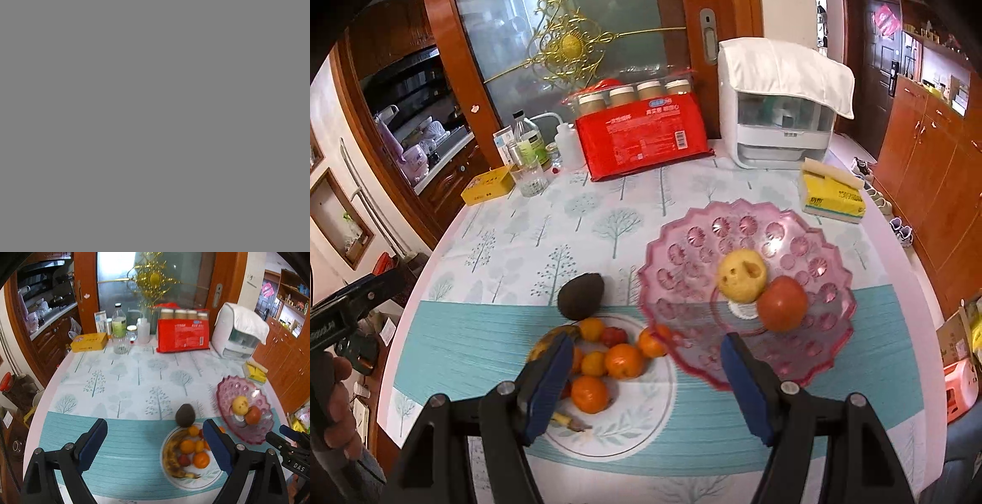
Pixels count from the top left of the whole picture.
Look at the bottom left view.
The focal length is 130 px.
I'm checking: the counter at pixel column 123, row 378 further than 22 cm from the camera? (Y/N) Y.
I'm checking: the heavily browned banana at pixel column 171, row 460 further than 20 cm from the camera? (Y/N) Y.
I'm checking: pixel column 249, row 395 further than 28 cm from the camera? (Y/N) Y.
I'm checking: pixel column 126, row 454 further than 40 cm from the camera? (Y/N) N.
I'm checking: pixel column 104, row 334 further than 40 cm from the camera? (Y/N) Y.
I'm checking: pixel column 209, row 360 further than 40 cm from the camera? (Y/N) Y.
